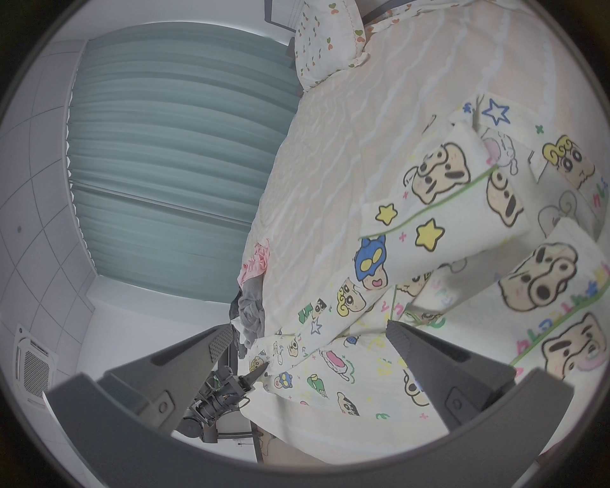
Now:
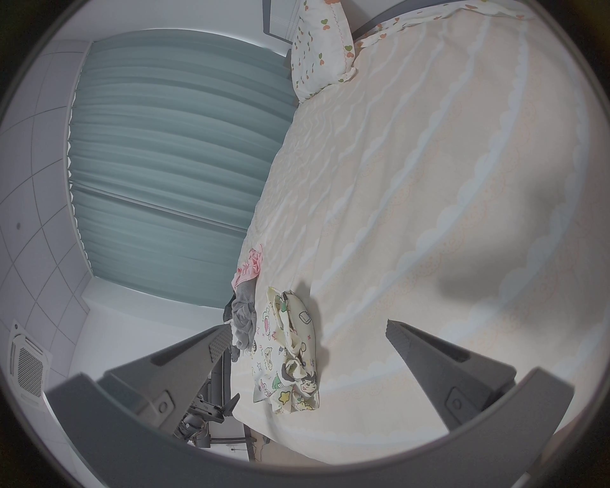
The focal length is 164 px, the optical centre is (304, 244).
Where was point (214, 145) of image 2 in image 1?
[217, 138]
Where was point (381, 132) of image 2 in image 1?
[408, 115]
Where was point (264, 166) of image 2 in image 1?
[269, 158]
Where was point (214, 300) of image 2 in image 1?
[222, 295]
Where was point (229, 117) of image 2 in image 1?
[231, 108]
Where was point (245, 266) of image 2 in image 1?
[251, 262]
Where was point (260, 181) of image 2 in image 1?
[265, 173]
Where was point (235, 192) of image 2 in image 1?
[239, 185]
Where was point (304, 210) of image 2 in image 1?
[318, 201]
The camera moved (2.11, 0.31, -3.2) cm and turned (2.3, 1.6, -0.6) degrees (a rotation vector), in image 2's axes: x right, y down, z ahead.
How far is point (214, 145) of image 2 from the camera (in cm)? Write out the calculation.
Match in image 1: (217, 138)
Lens distortion: too large to triangulate
Estimated depth: about 118.6 cm
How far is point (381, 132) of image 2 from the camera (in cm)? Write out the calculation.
Match in image 1: (408, 115)
Lens distortion: too large to triangulate
Estimated depth: about 20.4 cm
